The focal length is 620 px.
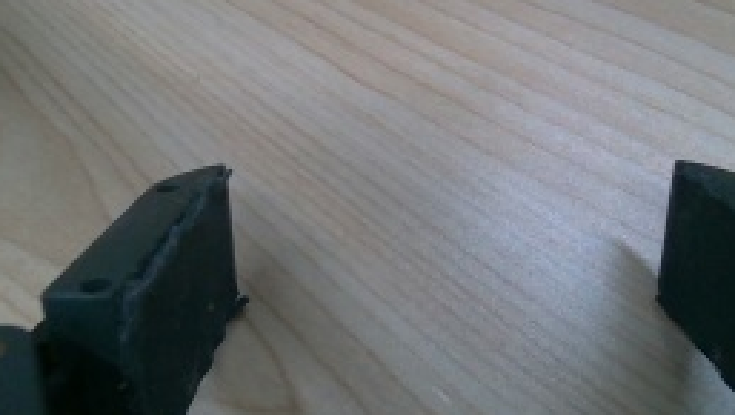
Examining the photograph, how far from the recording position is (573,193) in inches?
4.39

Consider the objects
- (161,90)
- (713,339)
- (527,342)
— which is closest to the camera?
(713,339)

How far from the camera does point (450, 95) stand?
0.121 metres

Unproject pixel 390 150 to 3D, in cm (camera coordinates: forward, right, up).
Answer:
(11.7, 0.4, 1.1)

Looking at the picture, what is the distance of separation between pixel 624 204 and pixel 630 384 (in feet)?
0.103

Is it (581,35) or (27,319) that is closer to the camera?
(27,319)

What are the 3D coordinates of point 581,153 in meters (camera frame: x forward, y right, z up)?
(0.115, 0.040, 0.010)

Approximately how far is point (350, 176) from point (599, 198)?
4.5cm

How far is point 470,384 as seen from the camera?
99 millimetres

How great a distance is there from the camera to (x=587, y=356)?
99 millimetres

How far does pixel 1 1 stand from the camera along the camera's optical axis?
13.7 cm

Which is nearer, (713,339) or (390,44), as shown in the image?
(713,339)

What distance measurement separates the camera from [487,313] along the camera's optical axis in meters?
0.103

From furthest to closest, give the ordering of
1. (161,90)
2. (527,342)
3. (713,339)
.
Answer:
(161,90) → (527,342) → (713,339)

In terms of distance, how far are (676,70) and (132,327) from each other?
0.112 metres

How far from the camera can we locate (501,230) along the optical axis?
0.109 meters

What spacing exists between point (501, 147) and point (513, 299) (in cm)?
2.9

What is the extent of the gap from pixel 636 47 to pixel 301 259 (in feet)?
0.266

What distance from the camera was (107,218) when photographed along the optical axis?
112mm

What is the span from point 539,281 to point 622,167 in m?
0.028

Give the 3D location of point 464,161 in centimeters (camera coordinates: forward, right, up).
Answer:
(11.5, 1.8, 0.9)

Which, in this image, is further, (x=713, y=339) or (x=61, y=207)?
(x=61, y=207)

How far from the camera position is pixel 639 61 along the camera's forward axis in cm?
12.3
